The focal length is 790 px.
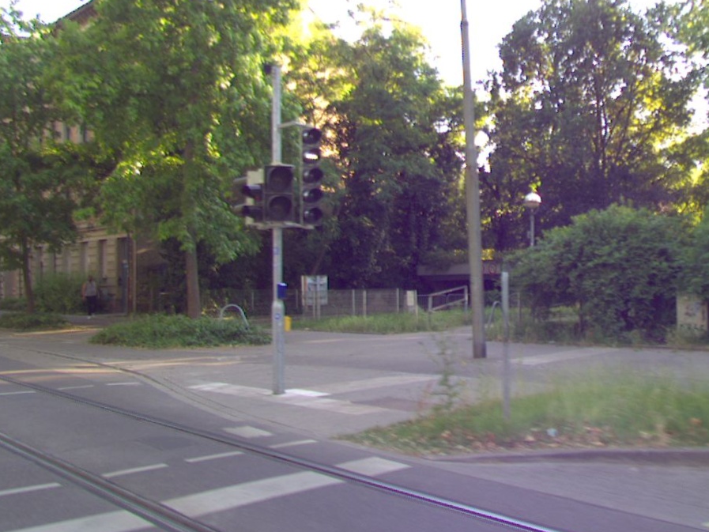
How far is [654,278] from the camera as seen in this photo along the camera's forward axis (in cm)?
1673

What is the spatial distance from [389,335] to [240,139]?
640 centimetres

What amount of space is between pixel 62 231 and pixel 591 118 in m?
22.1

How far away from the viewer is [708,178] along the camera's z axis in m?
41.5

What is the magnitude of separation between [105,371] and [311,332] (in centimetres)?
974

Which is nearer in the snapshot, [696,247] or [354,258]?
[696,247]

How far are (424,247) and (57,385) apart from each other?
3061 cm

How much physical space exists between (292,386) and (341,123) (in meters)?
25.4

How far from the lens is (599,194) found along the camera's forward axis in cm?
3250

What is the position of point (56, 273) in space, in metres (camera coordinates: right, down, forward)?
(-14.60, 0.39, 42.81)

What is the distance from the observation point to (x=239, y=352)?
1794cm

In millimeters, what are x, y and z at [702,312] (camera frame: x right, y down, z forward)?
(7273, 958, 15598)

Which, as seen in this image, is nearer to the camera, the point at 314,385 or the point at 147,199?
the point at 314,385

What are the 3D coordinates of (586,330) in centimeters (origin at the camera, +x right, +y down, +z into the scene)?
(564, 151, 1852)

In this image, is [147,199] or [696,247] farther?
[147,199]

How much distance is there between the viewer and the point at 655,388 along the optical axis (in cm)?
713

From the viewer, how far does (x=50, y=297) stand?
42.0 m

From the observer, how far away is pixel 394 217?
138 ft

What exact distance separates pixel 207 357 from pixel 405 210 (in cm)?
2649

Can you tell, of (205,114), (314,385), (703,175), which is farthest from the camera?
(703,175)

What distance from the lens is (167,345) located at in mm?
20172

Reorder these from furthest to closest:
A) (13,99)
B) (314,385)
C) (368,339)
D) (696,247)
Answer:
1. (13,99)
2. (368,339)
3. (696,247)
4. (314,385)

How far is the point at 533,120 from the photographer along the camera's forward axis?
3483 centimetres
